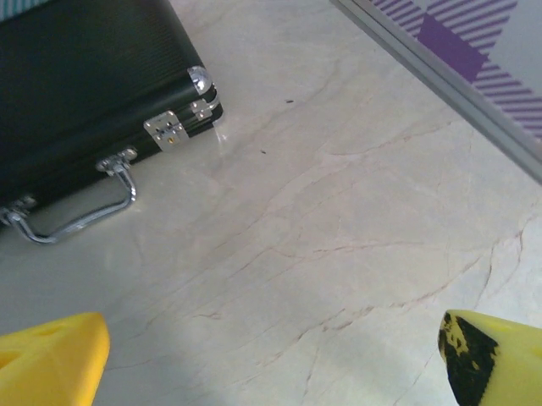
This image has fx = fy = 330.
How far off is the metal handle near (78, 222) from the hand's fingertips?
25.7 cm
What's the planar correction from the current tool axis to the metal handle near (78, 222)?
16.7 cm to the left; 6.9 cm down
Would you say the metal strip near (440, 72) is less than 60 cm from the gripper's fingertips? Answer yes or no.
yes
